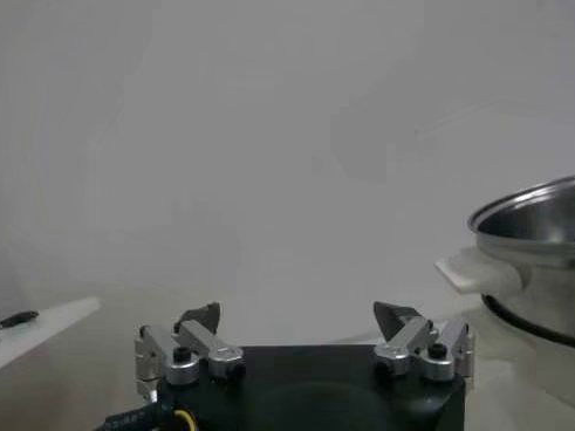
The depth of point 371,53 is 62 centimeters.
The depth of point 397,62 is 62 centimeters.
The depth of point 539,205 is 42 centimeters.
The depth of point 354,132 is 64 centimeters.
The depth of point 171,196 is 66 centimeters.
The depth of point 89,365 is 72 centimeters.
